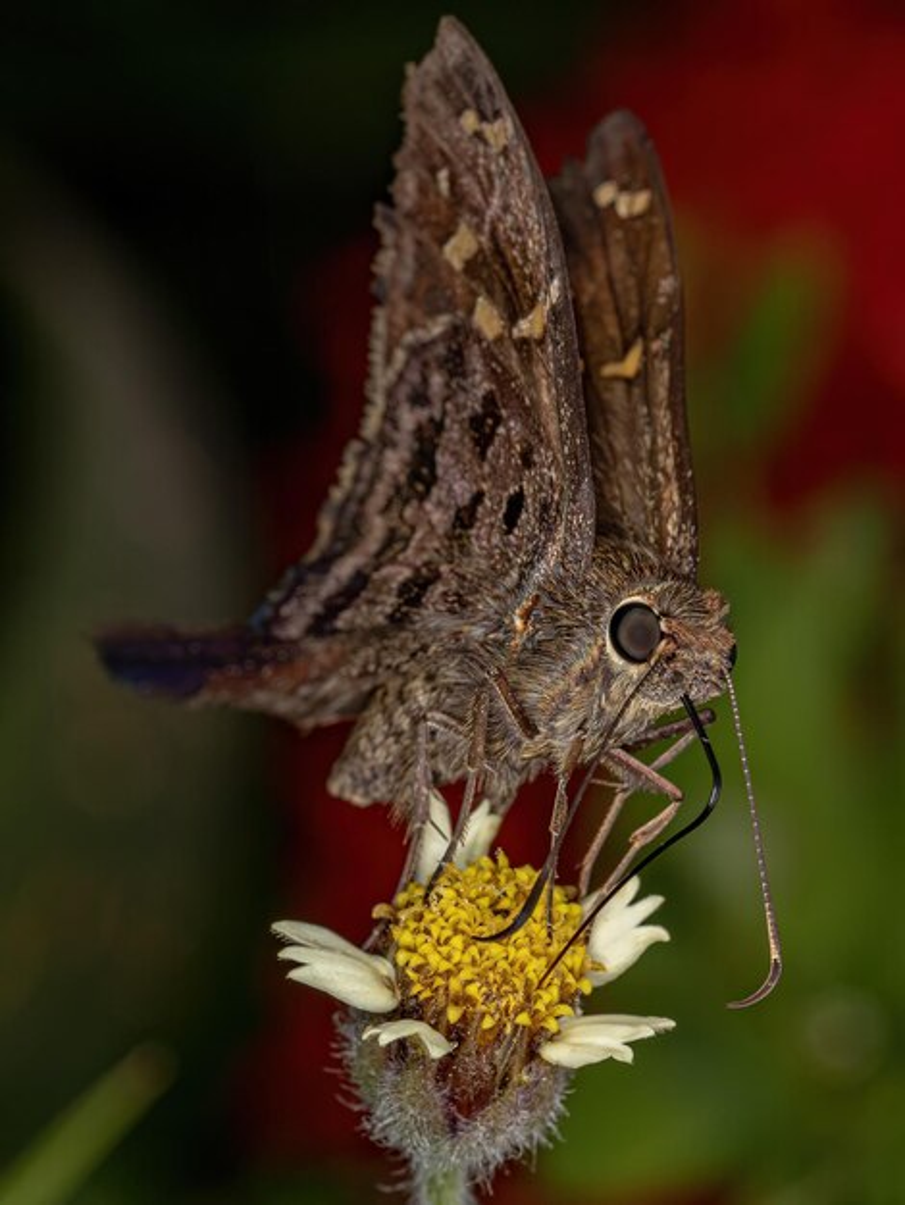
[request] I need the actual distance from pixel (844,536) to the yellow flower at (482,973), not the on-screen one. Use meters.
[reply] 0.032
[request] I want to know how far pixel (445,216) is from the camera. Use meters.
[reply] 0.085
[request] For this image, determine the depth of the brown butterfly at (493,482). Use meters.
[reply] 0.086
